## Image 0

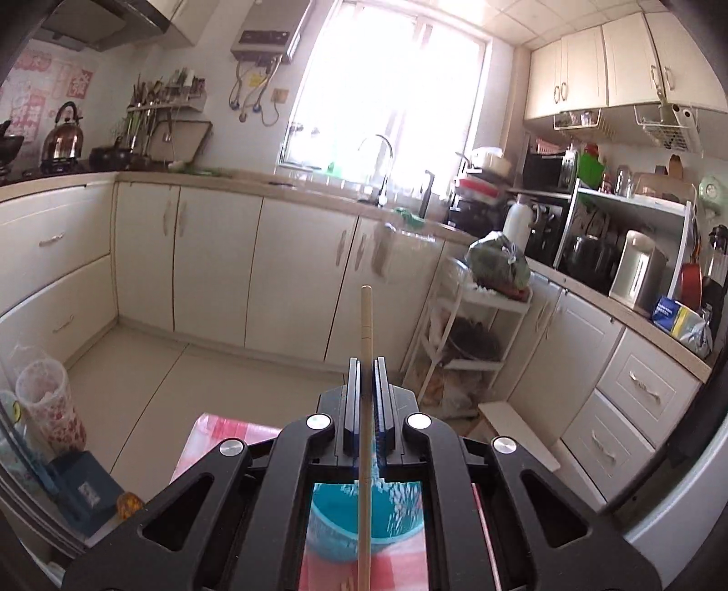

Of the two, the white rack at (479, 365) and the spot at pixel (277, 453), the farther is the white rack at (479, 365).
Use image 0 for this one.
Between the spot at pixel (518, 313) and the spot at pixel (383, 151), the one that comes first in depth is the spot at pixel (518, 313).
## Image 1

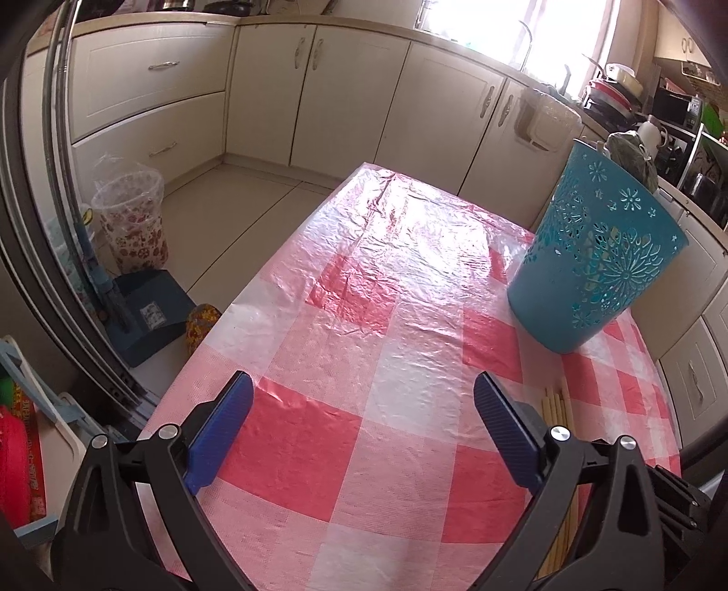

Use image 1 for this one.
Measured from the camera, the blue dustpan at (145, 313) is 55.3 cm away.
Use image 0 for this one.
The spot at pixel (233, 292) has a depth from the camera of 107.6 cm.
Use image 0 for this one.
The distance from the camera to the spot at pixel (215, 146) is 126.7 cm.
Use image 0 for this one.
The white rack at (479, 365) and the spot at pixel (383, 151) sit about 124.4 cm from each other.
